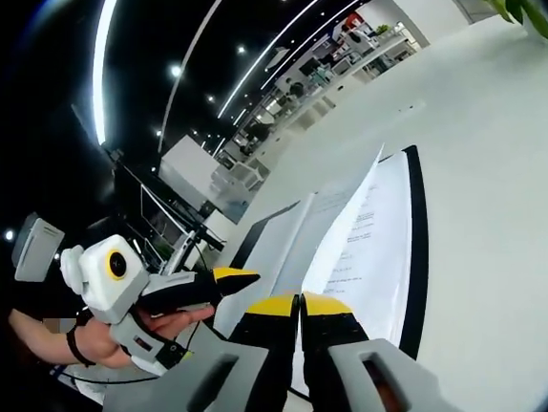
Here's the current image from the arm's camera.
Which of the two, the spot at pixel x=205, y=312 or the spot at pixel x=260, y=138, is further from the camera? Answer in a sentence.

From the camera's viewpoint, the farther of the spot at pixel x=205, y=312 and the spot at pixel x=260, y=138 is the spot at pixel x=260, y=138.

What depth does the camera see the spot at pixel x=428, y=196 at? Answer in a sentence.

The distance from the camera to the spot at pixel x=428, y=196 is 162 mm.

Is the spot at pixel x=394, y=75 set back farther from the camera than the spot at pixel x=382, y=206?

Yes

